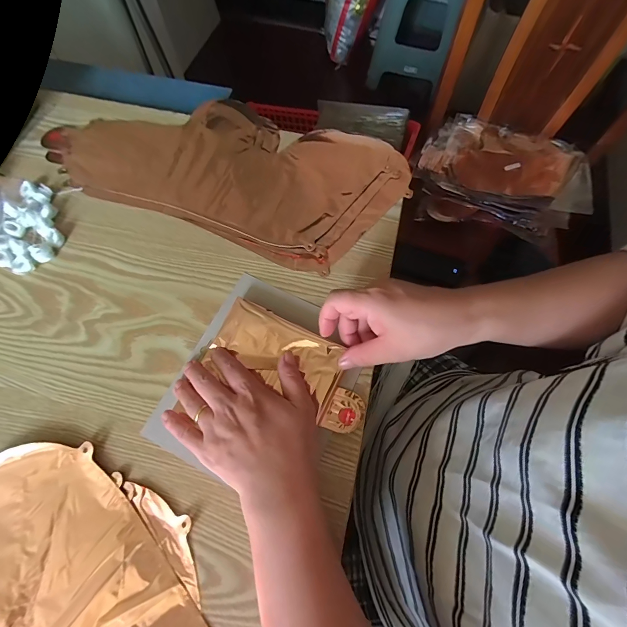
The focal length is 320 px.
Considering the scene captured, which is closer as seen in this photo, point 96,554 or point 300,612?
point 300,612

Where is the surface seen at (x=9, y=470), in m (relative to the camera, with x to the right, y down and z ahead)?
(-0.277, 0.143, 0.295)

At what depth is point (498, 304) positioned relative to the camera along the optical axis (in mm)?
266

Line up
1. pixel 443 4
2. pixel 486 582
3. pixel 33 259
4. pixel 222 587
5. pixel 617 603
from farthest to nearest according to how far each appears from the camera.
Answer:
pixel 443 4 → pixel 33 259 → pixel 222 587 → pixel 486 582 → pixel 617 603

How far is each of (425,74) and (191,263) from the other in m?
1.706

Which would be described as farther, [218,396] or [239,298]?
[239,298]

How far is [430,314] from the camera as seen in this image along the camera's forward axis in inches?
10.07

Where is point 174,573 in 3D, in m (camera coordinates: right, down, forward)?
(-0.116, 0.218, 0.270)

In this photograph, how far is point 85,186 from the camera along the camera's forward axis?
1.384ft

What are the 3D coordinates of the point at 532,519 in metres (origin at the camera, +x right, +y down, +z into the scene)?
(0.137, 0.128, 0.202)

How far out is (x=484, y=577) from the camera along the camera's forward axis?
0.221 m

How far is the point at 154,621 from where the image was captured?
0.257 meters

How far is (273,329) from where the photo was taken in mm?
329

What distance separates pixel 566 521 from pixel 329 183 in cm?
38.7

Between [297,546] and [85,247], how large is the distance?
0.392 m

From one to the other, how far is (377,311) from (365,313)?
0.034 ft

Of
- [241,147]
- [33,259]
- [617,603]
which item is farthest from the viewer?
[241,147]

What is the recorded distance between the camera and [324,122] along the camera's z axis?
771 millimetres

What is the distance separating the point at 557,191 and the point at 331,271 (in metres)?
0.603

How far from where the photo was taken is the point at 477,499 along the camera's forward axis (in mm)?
252

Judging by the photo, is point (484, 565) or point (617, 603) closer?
point (617, 603)

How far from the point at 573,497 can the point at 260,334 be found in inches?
10.38

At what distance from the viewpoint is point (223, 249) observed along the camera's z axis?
1.262 ft
